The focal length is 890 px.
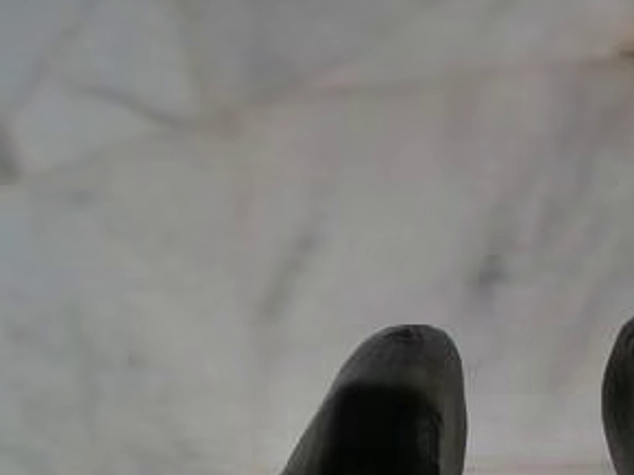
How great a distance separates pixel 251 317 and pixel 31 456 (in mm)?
262

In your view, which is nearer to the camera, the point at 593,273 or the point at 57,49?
the point at 593,273

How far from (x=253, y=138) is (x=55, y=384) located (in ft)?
0.98

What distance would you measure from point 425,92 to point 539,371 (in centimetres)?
26.1

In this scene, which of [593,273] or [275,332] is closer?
[593,273]

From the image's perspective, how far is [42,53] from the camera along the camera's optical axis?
923 millimetres

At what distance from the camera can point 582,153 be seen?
69.4 centimetres

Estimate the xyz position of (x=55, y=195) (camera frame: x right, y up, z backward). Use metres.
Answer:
(-0.243, 0.038, -0.902)

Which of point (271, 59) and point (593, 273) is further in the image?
point (271, 59)

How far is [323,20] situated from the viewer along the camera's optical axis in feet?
2.73

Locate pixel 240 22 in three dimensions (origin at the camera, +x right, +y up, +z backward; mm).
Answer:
(-67, 197, -860)

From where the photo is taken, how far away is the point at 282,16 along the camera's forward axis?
0.85 metres

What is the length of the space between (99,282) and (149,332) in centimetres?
7.1

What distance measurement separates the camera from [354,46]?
81.7cm

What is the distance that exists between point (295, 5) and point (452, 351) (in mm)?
772

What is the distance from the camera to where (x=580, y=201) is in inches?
27.13

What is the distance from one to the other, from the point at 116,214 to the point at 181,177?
74 millimetres

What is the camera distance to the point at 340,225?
2.574 feet

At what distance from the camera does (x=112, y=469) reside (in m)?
0.85

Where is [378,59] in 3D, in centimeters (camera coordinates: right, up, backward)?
(5.6, 15.6, -80.4)

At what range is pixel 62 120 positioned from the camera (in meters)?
0.91
